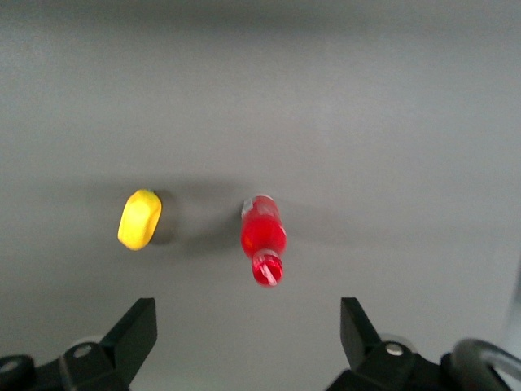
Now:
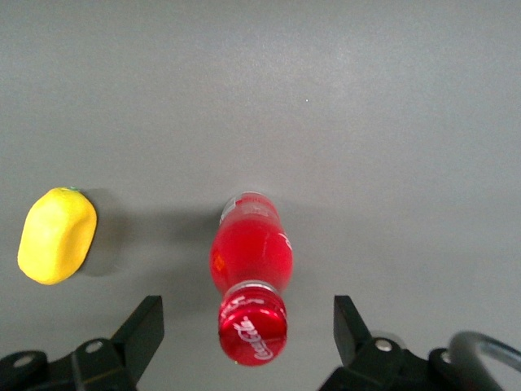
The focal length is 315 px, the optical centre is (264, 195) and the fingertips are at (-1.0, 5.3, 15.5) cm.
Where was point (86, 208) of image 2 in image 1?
[157, 203]
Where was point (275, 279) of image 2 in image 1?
[278, 250]
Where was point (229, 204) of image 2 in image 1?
[247, 203]
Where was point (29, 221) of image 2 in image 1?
[127, 212]
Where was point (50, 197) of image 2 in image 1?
[139, 196]
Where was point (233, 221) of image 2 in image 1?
[253, 218]
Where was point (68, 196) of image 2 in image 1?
[149, 196]
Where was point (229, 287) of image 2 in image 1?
[254, 254]
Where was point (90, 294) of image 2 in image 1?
[155, 257]
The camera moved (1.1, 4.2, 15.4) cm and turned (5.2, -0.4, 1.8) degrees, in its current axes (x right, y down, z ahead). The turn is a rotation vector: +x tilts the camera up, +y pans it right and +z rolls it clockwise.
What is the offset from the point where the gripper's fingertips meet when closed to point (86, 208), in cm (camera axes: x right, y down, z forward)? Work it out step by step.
In image 1: (157, 203)
Lens distortion: small
With the camera's turn undone = (157, 203) rotated by (-5.2, 0.4, -1.8) degrees = (159, 235)
Disparity in x = 159 - 86 = 73 px
Pixels from centre = 159 - 264 = -105 px
Depth = (focal length * move right - pixels from centre * move ahead) / disparity = (315 * 1.1 - (-105) * 15.4) / 73 = (346.5 - (-1617)) / 73 = 1963.5 / 73 = 26.9 cm
Right of the camera = (x - centre x) * depth / focal length = (86 - 264) * 26.9 / 315 = -15.2 cm
Down from the camera = (y - centre y) * depth / focal length = (208 - 195) * 26.9 / 315 = 1.1 cm
From the fingertips = (right, down, depth) - fingertips = (-15.2, 1.1, 26.9) - (-1.0, 5.3, 15.5) = (-14.2, -4.2, 11.4) cm
Would the fingertips close on that exact spot? no
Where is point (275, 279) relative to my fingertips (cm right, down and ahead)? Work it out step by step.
In image 1: (278, 250)
Lens distortion: small
With the camera's turn undone = (278, 250) rotated by (-5.2, 0.4, -1.8) degrees = (283, 280)
Disparity in x = 283 - 275 = 8 px, too small to triangulate
Depth: about 14.8 cm
Right of the camera = (x - centre x) * depth / focal length = (275 - 264) * 14.8 / 315 = 0.5 cm
Down from the camera = (y - centre y) * depth / focal length = (279 - 195) * 14.8 / 315 = 3.9 cm
From the fingertips = (right, down, depth) - fingertips = (0.5, 3.9, 14.8) - (-1.0, 5.3, 15.5) = (1.5, -1.4, -0.7) cm
Would the fingertips close on that exact spot? maybe
